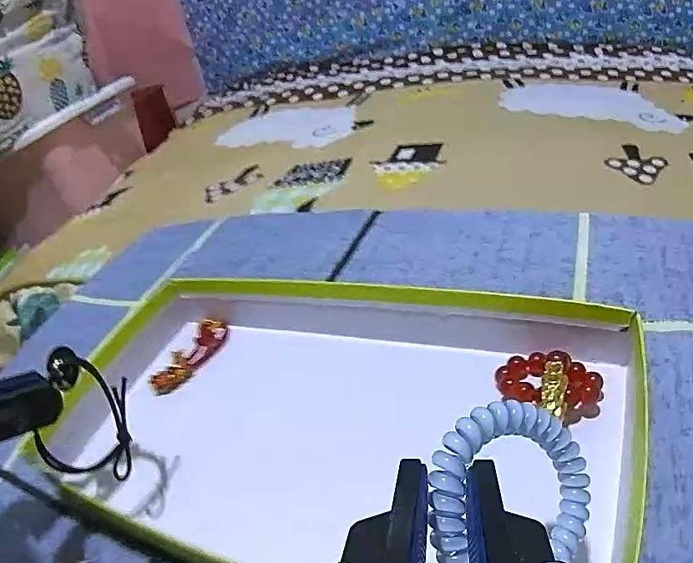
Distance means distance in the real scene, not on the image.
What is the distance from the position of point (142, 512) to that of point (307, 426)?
3.63 inches

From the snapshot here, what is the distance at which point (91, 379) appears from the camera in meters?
0.27

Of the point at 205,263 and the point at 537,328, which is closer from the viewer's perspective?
the point at 537,328

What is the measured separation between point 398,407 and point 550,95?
82.0 centimetres

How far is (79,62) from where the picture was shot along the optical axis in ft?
3.37

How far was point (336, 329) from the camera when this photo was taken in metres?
0.28

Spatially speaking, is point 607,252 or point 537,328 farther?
point 607,252

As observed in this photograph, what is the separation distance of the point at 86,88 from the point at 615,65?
1221 millimetres

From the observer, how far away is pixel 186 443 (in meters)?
0.24

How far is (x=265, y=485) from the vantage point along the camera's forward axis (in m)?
0.21

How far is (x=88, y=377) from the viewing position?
0.27 meters

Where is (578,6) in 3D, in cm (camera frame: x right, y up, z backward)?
(53.4, 71.4, -106.1)

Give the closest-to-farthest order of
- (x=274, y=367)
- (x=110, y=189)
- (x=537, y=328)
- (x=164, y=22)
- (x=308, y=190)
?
(x=537, y=328) → (x=274, y=367) → (x=308, y=190) → (x=110, y=189) → (x=164, y=22)

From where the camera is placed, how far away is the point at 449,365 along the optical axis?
0.24 m

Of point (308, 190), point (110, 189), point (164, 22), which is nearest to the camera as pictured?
point (308, 190)

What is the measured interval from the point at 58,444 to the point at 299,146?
67.4 centimetres

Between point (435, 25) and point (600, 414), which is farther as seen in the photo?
point (435, 25)

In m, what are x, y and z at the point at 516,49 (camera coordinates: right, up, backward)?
(0.396, 0.597, -1.151)

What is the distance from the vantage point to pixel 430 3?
1183 millimetres

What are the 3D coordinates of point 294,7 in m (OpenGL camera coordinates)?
(-0.174, 0.762, -1.287)

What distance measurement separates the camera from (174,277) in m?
0.40

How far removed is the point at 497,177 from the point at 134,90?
48.84 inches

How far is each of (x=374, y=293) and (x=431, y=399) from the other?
0.06 m
